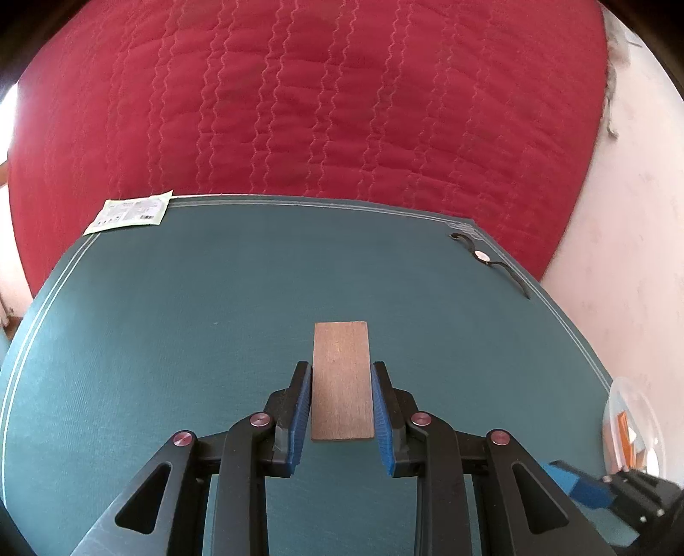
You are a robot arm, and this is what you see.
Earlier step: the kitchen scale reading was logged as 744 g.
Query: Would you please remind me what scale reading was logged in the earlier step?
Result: 744 g
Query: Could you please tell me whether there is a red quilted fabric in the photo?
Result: Yes, there is.
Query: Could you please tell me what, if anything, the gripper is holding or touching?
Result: The gripper is holding a brown wooden block between its jaws.
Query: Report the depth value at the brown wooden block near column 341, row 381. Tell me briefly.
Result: Looks like 11.6 cm.
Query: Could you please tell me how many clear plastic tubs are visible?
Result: One tub.
